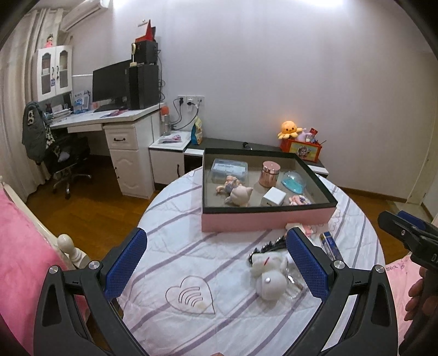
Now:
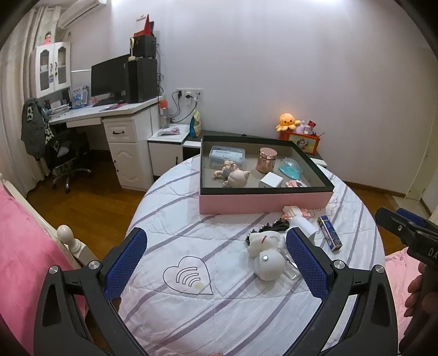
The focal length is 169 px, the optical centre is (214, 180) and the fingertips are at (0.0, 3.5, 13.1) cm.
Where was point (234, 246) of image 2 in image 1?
[236, 265]
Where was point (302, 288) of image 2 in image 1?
[303, 306]
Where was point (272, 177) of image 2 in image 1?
[275, 193]
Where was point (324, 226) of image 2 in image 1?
[327, 243]
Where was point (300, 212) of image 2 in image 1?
[302, 229]
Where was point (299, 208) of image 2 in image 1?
[302, 225]
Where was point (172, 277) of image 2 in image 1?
[174, 297]
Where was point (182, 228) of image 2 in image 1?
[184, 246]
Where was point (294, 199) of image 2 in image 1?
[297, 216]
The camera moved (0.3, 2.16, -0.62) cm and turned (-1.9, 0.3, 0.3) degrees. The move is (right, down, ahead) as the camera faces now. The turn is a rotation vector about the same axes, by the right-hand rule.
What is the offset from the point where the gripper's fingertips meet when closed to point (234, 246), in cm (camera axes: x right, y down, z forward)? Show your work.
Same point in image 1: (236, 265)
Lens distortion: too large to triangulate
Depth by eye ≈ 24.5 cm
Right of the camera ≈ 3.0 cm
Down from the camera ≈ 10.1 cm
Offset = (right, down, depth) - fingertips = (3.0, 10.1, 24.5) - (0.0, 3.5, 13.1) = (3.0, 6.6, 11.4) cm
Would closing now pinch that exact spot? no
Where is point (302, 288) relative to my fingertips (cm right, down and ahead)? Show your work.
Same point in image 1: (303, 306)
Lens distortion: too large to triangulate
Depth by eye ≈ 18.0 cm
Right of the camera ≈ 12.5 cm
Down from the camera ≈ 15.5 cm
Offset = (right, down, depth) - fingertips = (12.5, 15.5, 18.0) - (0.0, 3.5, 13.1) = (12.5, 12.0, 4.9) cm
Would closing now pinch that exact spot? no
